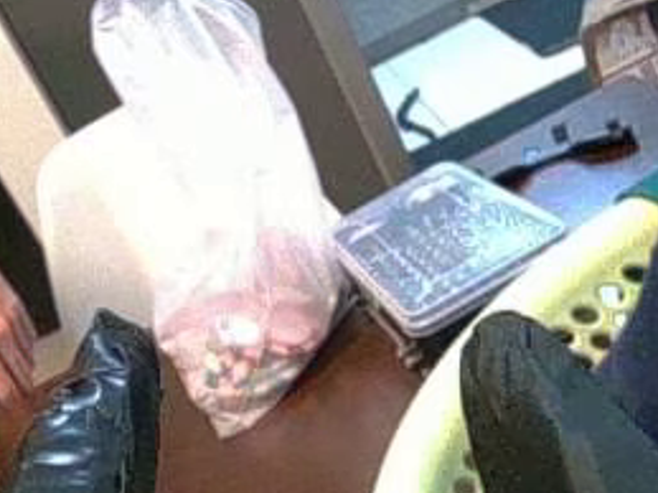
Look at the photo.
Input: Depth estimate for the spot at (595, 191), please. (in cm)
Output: 60.0 centimetres
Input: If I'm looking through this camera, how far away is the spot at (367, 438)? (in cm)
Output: 48.5 centimetres
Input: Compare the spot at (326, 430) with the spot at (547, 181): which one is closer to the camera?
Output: The spot at (326, 430)
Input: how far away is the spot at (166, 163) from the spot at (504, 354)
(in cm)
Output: 50.9 centimetres
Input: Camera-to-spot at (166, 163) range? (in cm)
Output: 59.0 centimetres
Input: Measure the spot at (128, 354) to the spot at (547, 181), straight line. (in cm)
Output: 55.8 centimetres
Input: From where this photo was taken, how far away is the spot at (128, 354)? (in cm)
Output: 9.9 centimetres
